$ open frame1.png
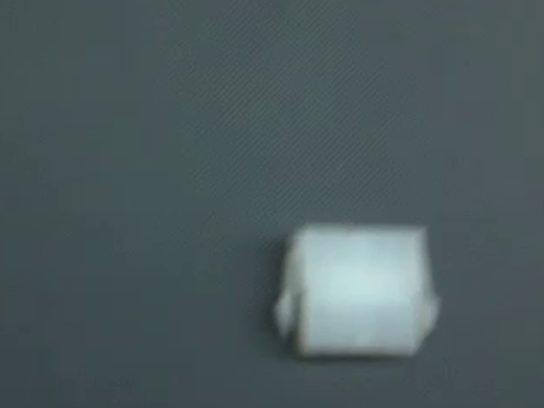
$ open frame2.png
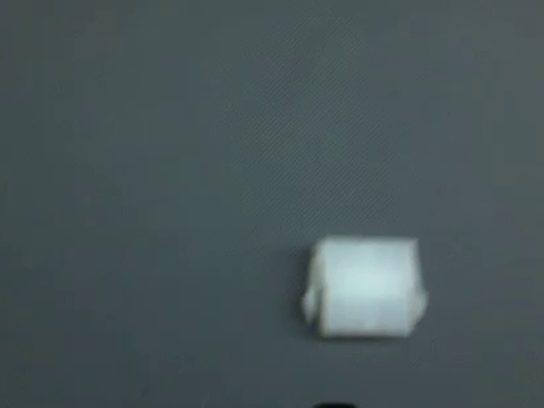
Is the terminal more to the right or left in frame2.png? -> right
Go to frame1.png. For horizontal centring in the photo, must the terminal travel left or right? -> left
